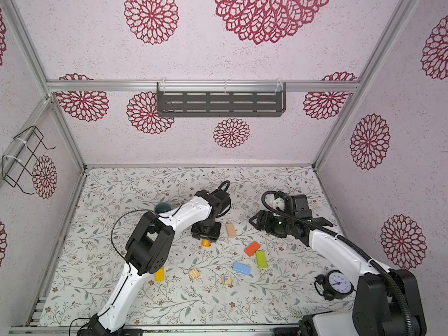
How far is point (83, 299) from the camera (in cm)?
84.0
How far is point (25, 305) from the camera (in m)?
0.862
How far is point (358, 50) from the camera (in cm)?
87.2
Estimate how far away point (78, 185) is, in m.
1.222
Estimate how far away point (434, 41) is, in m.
0.686
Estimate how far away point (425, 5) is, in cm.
71.2
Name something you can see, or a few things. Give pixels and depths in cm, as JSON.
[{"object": "blue wood block", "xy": [238, 267], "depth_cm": 90.4}]
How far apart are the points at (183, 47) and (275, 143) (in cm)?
60.3
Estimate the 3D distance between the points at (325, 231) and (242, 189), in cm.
57.0
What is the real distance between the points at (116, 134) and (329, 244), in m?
0.951
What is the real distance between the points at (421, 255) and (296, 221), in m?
0.407
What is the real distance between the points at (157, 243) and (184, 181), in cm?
62.5
